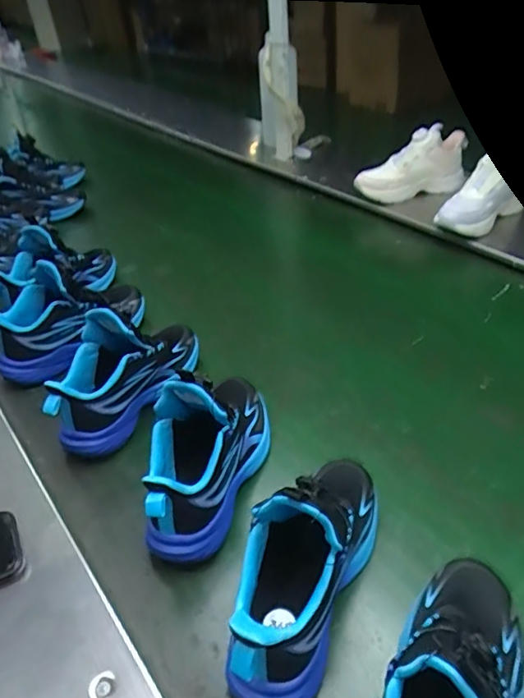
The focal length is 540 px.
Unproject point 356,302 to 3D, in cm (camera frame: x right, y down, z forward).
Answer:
(15.7, -7.7, 88.5)

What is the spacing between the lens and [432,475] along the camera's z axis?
585 mm

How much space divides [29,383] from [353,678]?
21.34 inches

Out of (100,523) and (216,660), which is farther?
(100,523)

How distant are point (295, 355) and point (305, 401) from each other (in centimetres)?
10.1

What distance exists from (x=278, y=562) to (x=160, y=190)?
3.586 feet

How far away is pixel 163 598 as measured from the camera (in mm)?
508

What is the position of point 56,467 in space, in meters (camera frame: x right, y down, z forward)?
(-0.247, 0.142, 0.643)

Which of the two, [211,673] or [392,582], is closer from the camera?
[211,673]

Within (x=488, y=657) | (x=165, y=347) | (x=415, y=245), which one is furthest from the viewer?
(x=415, y=245)

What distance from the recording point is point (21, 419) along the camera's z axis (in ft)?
2.313

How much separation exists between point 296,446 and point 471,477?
19.4 centimetres

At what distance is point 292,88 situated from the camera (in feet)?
4.658

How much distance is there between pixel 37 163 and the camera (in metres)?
1.360

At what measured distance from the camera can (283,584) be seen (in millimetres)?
453

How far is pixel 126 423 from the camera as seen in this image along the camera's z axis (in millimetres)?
649

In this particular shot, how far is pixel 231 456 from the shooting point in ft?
1.800

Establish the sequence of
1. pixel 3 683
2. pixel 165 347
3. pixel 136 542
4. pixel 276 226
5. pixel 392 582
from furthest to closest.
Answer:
pixel 276 226 → pixel 165 347 → pixel 136 542 → pixel 392 582 → pixel 3 683

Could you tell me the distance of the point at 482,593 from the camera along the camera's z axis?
1.437 feet

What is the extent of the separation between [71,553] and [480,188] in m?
0.915

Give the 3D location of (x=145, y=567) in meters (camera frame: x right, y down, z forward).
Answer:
(-0.115, 0.216, 0.531)

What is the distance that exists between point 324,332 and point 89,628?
50.1cm
